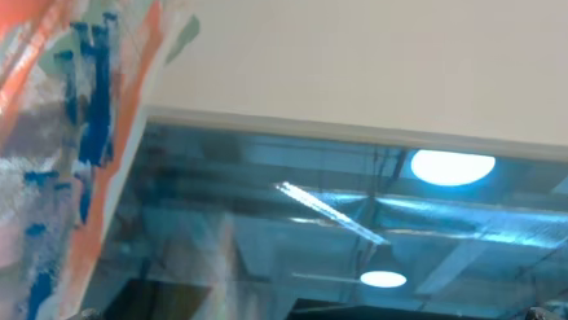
1. please estimate depth for the pale wall located at (412, 40)
Approximately 1.31 m.
2. I want to know how far the point at (274, 121) is from the camera.
Approximately 1.24 m.
3. What distance separates the point at (170, 73) from the camera?
Approximately 1.33 m.
4. distance camera the point at (355, 136)
Approximately 1.22 m.
